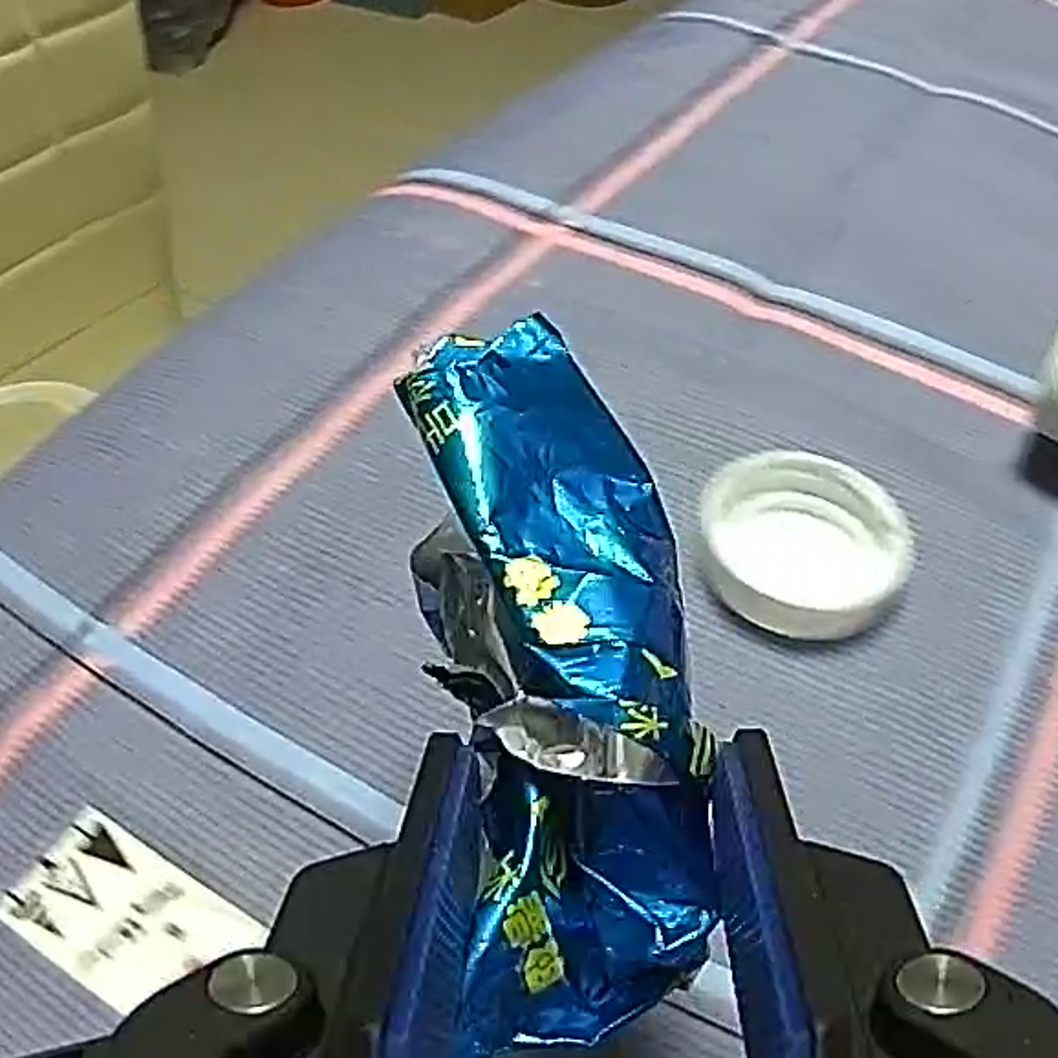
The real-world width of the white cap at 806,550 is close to 0.04 m.
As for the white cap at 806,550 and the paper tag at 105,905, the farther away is the white cap.
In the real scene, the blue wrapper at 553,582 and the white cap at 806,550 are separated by 0.11 m, point to point.
